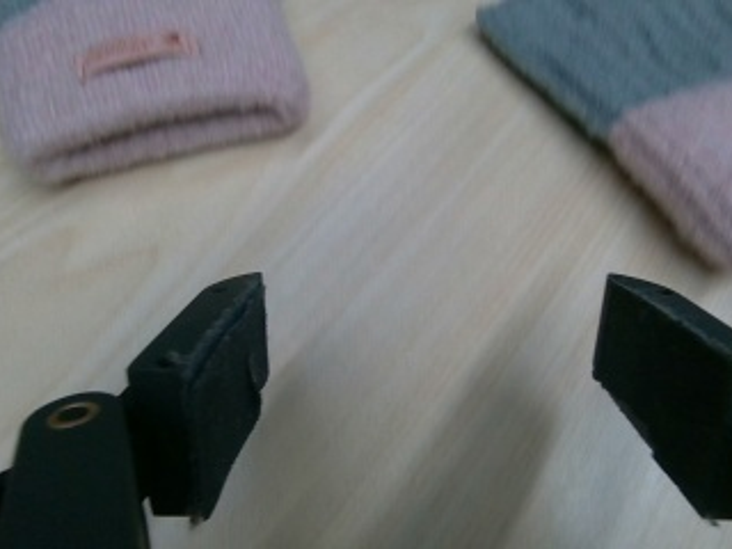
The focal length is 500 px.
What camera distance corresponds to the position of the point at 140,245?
0.430 ft

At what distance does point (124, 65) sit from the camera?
131 millimetres

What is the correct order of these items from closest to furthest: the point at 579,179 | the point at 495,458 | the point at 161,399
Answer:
the point at 161,399 → the point at 495,458 → the point at 579,179

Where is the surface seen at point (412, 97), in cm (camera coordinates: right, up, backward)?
(1.5, 5.7, -15.8)

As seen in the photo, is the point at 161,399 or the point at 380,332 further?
the point at 380,332

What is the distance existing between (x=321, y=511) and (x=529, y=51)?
148 millimetres

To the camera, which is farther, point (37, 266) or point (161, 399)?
point (37, 266)

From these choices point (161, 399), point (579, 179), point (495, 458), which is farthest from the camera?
point (579, 179)

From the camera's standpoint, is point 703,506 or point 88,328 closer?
point 703,506

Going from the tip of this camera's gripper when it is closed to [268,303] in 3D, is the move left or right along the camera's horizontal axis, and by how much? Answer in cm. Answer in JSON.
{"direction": "left", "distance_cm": 3.9}

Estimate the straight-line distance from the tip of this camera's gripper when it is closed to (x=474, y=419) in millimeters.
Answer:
28

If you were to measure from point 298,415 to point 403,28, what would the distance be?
0.444 feet

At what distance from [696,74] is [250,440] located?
0.166 meters

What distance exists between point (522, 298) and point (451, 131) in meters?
0.058

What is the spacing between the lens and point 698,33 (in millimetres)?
159

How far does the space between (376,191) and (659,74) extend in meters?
0.096

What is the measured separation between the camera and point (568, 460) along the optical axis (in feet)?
0.362

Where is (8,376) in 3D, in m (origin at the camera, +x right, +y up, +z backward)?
(-0.081, -0.023, -0.116)

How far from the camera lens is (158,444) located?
6.6cm

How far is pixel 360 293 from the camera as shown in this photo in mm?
127

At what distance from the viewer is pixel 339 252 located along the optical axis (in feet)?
0.433

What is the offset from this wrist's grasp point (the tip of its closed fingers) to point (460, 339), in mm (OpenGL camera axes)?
(9, -9, -9)

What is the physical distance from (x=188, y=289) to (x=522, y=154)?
0.337 feet

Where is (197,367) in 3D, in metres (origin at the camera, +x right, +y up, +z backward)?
(-0.022, -0.012, -0.066)

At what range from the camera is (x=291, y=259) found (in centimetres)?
13.1

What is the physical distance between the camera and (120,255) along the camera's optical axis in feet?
0.426

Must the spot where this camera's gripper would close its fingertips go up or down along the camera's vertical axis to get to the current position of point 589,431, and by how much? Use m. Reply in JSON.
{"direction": "down", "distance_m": 0.029}
